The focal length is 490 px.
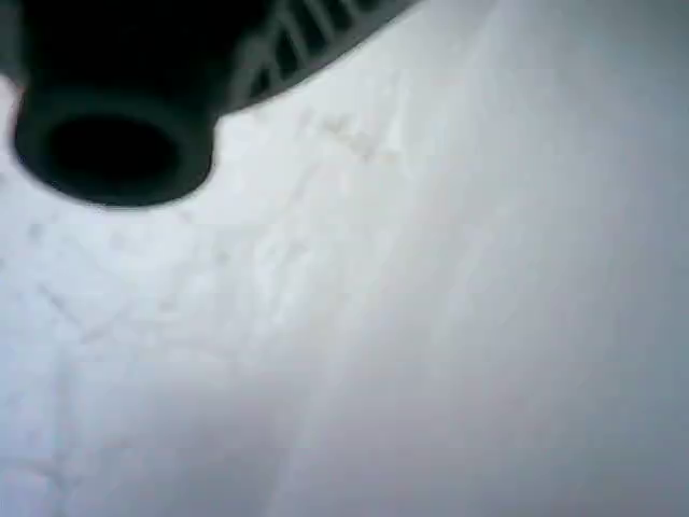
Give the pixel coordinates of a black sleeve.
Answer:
(113, 145)

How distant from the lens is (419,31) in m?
0.205

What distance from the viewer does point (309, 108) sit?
20.5cm

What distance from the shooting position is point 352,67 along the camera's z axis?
0.669 feet
